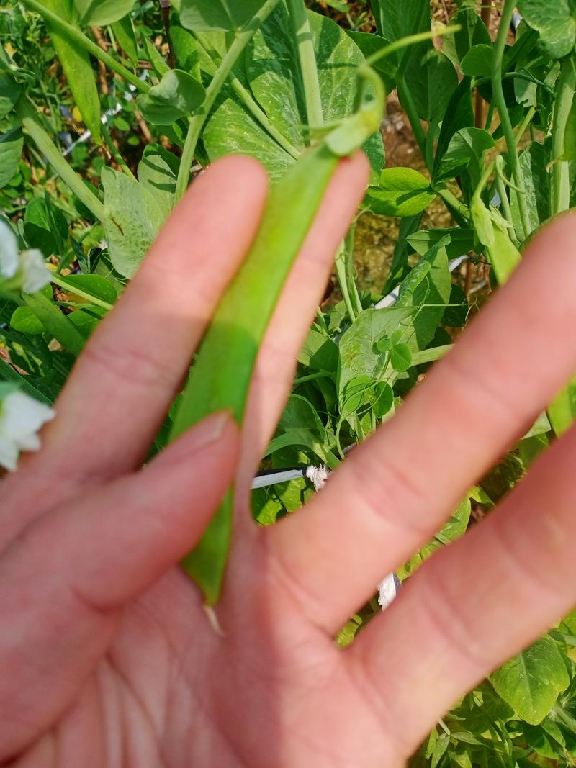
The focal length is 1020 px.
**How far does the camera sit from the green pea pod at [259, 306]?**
21.4 centimetres from the camera.

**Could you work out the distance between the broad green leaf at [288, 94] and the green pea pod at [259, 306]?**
Best guess: 7.3 centimetres.

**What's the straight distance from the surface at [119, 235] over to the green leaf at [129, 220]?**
I get 0.4 centimetres.

